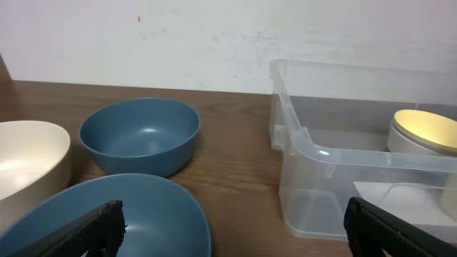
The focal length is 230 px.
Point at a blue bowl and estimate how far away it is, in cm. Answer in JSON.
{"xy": [138, 133], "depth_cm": 40.6}
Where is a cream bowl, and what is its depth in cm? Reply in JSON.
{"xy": [43, 154], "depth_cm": 32.9}
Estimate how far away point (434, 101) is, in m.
0.433
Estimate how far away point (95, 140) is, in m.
0.337
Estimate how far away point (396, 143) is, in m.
0.375
